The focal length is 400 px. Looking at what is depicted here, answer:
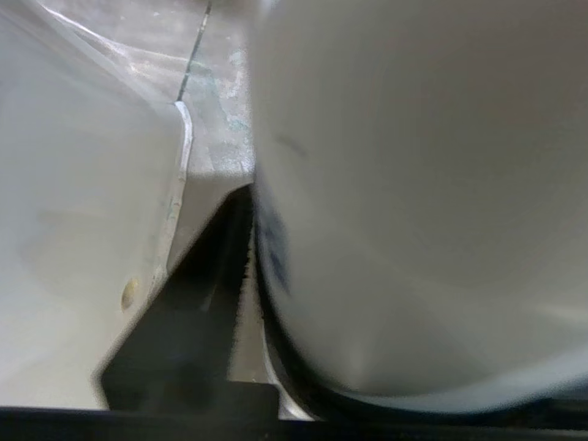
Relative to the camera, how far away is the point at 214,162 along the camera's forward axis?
0.293 m

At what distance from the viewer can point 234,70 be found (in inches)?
12.71

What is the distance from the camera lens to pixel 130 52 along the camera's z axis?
331mm

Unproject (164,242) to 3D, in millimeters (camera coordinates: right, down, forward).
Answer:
(-88, 15, 272)

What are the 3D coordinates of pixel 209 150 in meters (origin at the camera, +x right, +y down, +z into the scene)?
(-0.063, -0.052, 0.296)

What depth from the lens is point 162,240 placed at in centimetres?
27.2

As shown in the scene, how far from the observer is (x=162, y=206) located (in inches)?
10.93

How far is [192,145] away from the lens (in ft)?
0.980

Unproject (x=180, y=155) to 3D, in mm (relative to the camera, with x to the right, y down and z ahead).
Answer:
(-84, -48, 294)

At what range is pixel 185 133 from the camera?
0.992 feet

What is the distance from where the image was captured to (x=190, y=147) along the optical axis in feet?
0.977

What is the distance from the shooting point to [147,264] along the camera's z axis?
0.872 feet
